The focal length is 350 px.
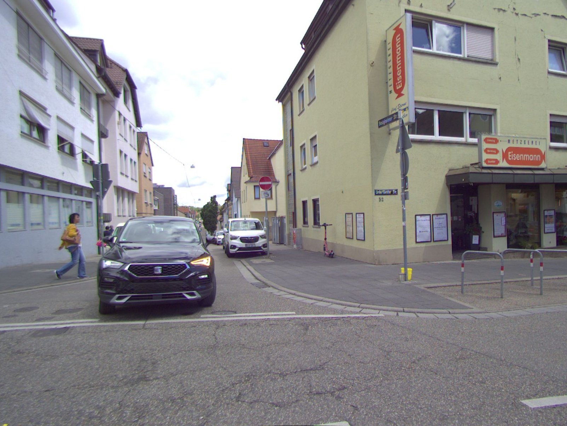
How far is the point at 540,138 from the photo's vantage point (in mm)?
11762

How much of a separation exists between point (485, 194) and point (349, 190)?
16.6 feet

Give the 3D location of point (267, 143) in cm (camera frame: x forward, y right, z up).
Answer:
(4167, -185, 790)

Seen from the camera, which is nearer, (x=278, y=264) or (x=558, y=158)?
(x=278, y=264)

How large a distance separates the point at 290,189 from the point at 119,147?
51.1ft

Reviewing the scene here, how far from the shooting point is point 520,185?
12.9 meters

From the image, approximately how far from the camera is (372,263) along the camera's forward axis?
991 cm

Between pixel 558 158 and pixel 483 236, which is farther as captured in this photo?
pixel 558 158

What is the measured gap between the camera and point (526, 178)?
11.6 meters

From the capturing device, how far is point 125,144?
30.2 meters

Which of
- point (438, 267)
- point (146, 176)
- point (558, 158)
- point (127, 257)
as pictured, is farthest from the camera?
point (146, 176)

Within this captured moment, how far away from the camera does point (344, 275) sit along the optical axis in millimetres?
8556

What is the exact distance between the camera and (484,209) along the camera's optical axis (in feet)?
40.8

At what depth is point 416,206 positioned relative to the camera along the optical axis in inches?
442

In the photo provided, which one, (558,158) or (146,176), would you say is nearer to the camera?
(558,158)

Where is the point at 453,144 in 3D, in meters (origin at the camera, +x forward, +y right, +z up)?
(11.72, 5.85, 2.26)

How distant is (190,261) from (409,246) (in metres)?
7.79

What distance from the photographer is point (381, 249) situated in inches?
424

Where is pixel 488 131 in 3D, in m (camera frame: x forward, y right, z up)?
(11.00, 6.66, 2.54)

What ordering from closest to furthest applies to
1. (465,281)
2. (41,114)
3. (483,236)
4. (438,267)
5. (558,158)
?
(465,281) < (438,267) < (483,236) < (558,158) < (41,114)

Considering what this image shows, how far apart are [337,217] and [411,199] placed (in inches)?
126

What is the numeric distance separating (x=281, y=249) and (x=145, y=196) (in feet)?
101

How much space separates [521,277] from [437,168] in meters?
4.31
